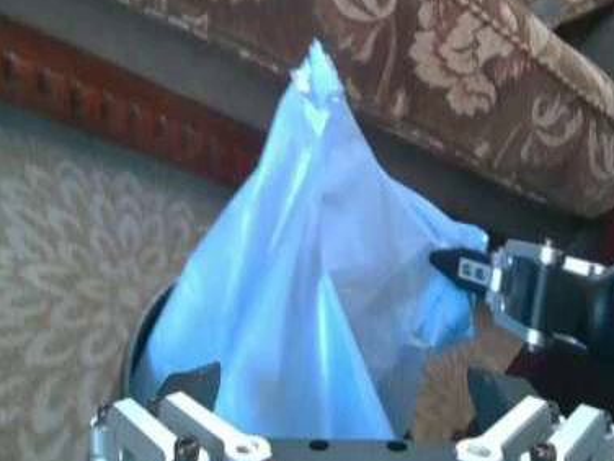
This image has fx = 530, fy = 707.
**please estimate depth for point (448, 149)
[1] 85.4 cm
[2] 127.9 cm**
1

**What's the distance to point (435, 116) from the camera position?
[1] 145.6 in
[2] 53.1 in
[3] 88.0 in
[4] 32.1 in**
4

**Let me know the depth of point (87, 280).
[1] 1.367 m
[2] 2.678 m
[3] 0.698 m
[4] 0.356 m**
3

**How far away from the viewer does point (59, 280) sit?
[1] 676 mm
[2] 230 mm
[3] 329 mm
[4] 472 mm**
1

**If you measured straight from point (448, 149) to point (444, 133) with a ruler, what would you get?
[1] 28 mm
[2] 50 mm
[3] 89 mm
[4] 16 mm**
1

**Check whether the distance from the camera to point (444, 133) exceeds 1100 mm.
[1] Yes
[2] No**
2

